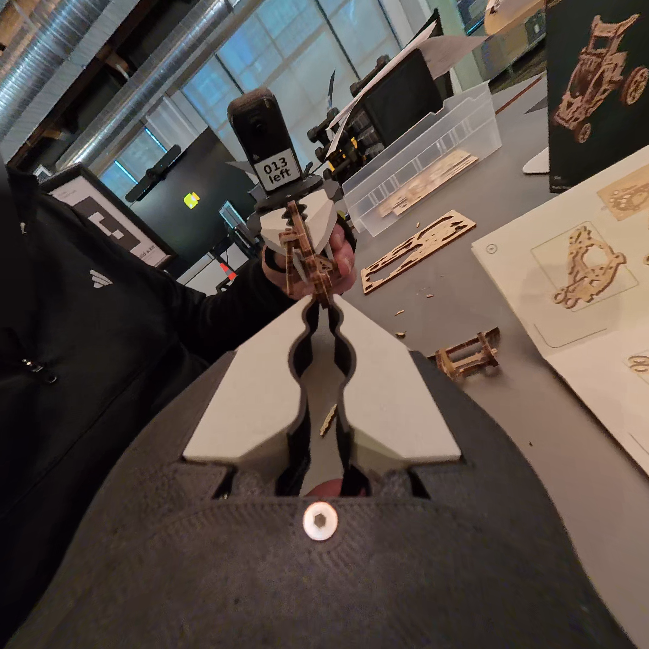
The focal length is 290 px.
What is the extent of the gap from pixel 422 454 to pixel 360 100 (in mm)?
828

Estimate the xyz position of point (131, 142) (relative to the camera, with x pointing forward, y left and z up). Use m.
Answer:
(4.215, 2.868, 2.697)

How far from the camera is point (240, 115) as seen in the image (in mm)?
242

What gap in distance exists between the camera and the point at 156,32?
3470 mm

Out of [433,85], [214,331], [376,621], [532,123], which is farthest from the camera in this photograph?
[433,85]

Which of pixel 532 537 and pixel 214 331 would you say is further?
pixel 214 331

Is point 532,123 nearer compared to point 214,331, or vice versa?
point 214,331

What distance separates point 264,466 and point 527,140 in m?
0.605

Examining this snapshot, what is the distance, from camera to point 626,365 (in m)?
0.148

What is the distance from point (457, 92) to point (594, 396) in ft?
17.460

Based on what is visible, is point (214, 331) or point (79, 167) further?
point (79, 167)

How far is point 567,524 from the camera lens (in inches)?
4.93

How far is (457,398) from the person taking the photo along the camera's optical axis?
78mm

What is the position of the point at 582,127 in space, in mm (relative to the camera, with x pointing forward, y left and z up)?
(238, -215, 164)

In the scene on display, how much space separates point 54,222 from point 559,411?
481 millimetres

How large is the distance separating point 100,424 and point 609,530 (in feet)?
1.045

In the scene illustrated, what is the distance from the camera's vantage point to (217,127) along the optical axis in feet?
14.439

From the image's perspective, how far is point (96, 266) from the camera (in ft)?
1.054

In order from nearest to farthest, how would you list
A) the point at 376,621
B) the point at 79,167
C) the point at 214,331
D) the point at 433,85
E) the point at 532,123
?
the point at 376,621
the point at 214,331
the point at 532,123
the point at 433,85
the point at 79,167

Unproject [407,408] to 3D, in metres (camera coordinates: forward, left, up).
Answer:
(0.075, -0.022, -0.022)

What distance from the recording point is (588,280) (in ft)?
0.565

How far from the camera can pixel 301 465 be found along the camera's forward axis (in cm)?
25.2

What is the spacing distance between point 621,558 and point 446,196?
1.665ft
